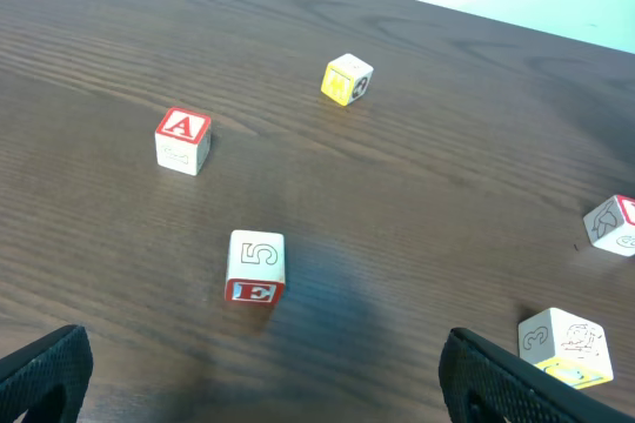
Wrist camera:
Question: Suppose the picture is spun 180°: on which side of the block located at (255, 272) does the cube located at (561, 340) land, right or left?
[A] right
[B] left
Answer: B

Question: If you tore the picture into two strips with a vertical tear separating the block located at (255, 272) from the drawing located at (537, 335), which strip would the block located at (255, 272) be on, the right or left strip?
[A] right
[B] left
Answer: B

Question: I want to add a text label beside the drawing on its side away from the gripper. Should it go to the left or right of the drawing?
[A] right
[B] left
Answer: A

